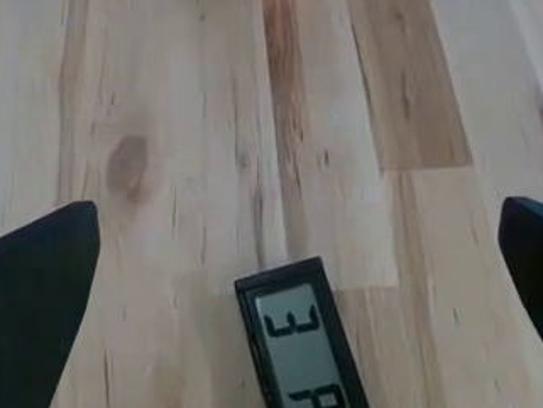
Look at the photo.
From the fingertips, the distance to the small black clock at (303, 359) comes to 4.3 inches.
